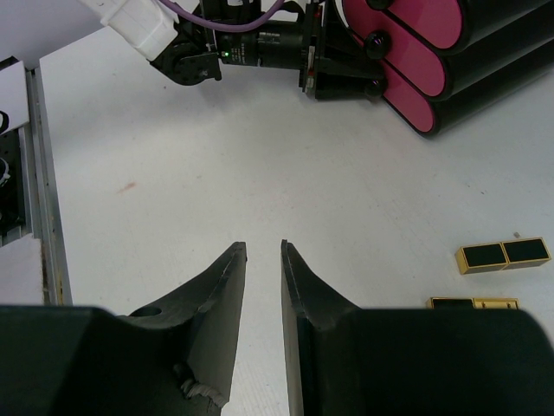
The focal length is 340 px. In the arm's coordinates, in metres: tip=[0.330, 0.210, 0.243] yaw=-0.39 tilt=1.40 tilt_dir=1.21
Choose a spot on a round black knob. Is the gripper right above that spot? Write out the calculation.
Round black knob: pixel (377, 43)
Where the gripper would land: (308, 336)
Offset right in the image ≈ 0.096 m
Offset up in the image ≈ 0.276 m
Image right, in the arm's axes = (cos(yaw), sin(yaw)) = (cos(-0.39), sin(-0.39)) = (0.925, -0.380)
Image up, in the arm's axes = (-sin(yaw), cos(yaw)) = (0.380, 0.925)
Move = offset right × image right + offset up × image up = 0.096 × (0.925, -0.380) + 0.276 × (0.380, 0.925) = (0.194, 0.219) m
Goal = tip + move = (0.330, 0.210) + (0.194, 0.219) = (0.524, 0.429) m
Length of the move = √(0.194² + 0.219²) = 0.293 m
Lined up (within 0.02 m)? 0.293 ≥ 0.02, so no
